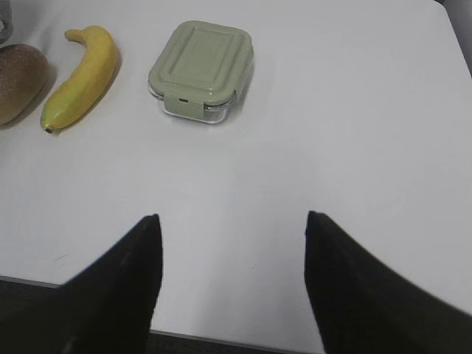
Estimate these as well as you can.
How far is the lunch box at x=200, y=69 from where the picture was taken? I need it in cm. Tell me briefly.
The lunch box at x=200, y=69 appears at a camera distance of 42.5 centimetres.
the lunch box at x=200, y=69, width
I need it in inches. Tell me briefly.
Width-wise, the lunch box at x=200, y=69 comes in at 4.4 inches.
